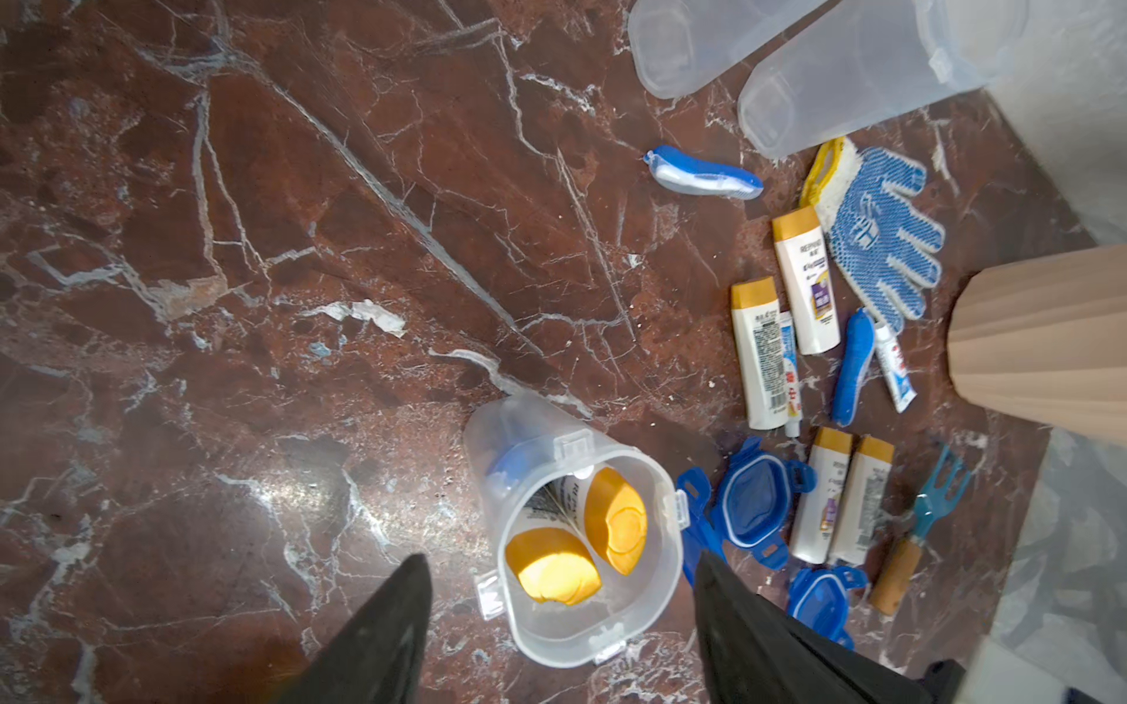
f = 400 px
Between the glove at 859,189 and the bottle at 753,294, the lens is nearest to the bottle.
Edge to edge, the bottle at 753,294 spans 3.5 cm.
The toothpaste tube at 890,355 appears at a camera distance of 40.2 cm.
The span of the bottle at 753,294 along its longest direction is 11.8 cm.
